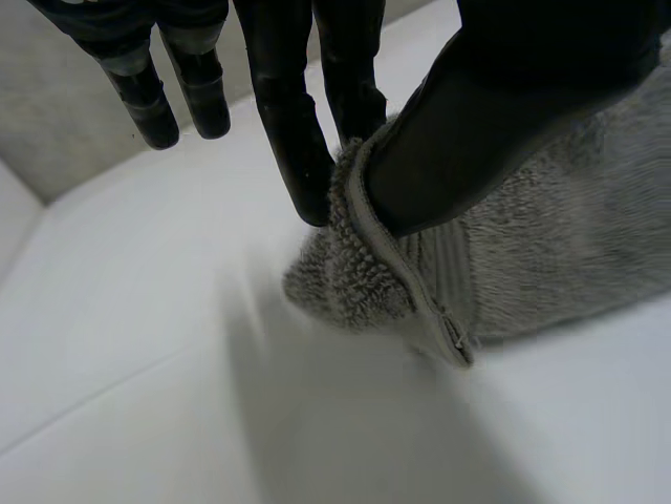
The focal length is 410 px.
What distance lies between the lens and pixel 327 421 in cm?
17.4

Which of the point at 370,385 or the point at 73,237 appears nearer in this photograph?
the point at 370,385

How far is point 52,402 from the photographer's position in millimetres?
254

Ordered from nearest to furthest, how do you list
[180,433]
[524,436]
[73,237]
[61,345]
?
[524,436] → [180,433] → [61,345] → [73,237]

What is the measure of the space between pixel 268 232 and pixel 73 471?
18.2 centimetres

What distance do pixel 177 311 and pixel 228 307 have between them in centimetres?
4.3

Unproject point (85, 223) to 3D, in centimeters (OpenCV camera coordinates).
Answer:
(-31.3, -4.0, 51.0)

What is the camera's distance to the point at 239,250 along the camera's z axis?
30.6 cm

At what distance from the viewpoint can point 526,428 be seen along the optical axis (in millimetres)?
147

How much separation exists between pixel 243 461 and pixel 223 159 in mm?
383

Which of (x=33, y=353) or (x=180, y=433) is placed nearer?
(x=180, y=433)

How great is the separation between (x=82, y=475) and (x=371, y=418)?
14.7 centimetres

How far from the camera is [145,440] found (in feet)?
0.662

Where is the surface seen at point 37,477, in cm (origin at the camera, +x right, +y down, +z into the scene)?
(-15.3, 11.4, 20.9)

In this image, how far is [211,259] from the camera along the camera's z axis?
0.313 meters

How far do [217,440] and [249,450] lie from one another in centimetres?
1.9

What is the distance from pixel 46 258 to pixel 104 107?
0.285 m

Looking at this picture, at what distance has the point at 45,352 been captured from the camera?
30.6 cm

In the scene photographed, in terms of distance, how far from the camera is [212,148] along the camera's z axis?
21.18 inches

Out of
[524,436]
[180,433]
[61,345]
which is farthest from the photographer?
[61,345]

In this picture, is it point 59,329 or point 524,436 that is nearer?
point 524,436

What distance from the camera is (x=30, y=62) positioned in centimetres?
57.7

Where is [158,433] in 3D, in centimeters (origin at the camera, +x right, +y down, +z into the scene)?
(-8.8, 8.8, 20.2)
